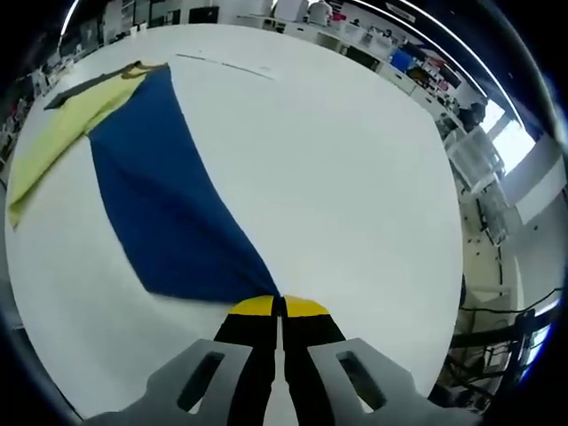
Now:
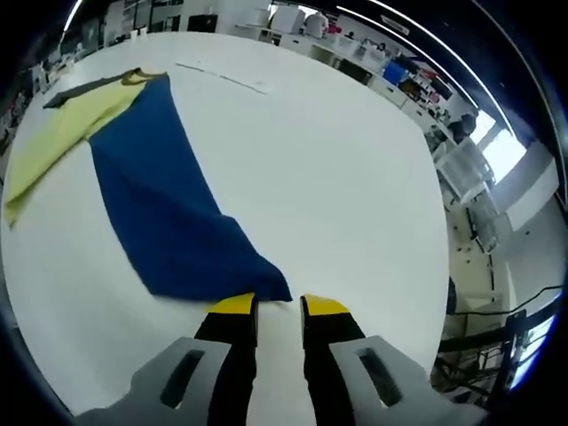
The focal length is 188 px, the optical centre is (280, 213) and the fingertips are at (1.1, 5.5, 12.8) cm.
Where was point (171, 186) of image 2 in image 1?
[171, 178]
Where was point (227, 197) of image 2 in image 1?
[229, 187]
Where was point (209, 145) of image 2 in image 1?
[211, 133]
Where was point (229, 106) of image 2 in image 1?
[232, 93]
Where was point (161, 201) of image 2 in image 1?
[160, 193]
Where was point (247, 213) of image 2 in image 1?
[250, 203]
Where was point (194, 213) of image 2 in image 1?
[195, 208]
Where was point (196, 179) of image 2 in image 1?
[197, 170]
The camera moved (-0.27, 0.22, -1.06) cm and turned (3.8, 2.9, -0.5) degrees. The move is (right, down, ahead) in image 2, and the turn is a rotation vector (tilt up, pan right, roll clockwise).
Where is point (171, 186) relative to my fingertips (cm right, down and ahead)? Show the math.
Same point in image 1: (171, 178)
Lens distortion: large, but it mostly cancels out here
Corrected for the turn = (171, 178) rotated by (-3.8, -2.9, 0.5) degrees = (159, 189)
Parallax in x = 159 - 171 = -12 px
Pixels from centre = 159 - 280 = -121 px
Depth = (focal length * move right - pixels from centre * move ahead) / parallax = (188 * (-0.27) - (-121) * (-1.06)) / (-12) = (-50.76 - 128.26) / (-12) = -179.02 / (-12) = 14.9 cm
Right of the camera: about -9.8 cm
Down from the camera: about -2.4 cm
From the fingertips = (right, down, depth) - fingertips = (-9.8, -2.4, 14.9) - (1.1, 5.5, 12.8) = (-10.9, -7.9, 2.1) cm
Between the fingers? no
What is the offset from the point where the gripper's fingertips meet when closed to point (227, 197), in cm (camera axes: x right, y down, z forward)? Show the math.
Same point in image 1: (229, 187)
Lens distortion: small
Corrected for the turn = (229, 187) rotated by (-3.8, -2.9, 0.5) degrees = (219, 199)
Parallax in x = 219 - 227 = -8 px, too small to triangulate
Depth by eye: about 16.6 cm
Right of the camera = (x - centre x) * depth / focal length = (227 - 280) * 16.6 / 188 = -4.7 cm
Down from the camera = (y - centre y) * depth / focal length = (197 - 213) * 16.6 / 188 = -1.4 cm
From the fingertips = (right, down, depth) - fingertips = (-4.7, -1.4, 16.6) - (1.1, 5.5, 12.8) = (-5.8, -6.9, 3.8) cm
Between the fingers? no
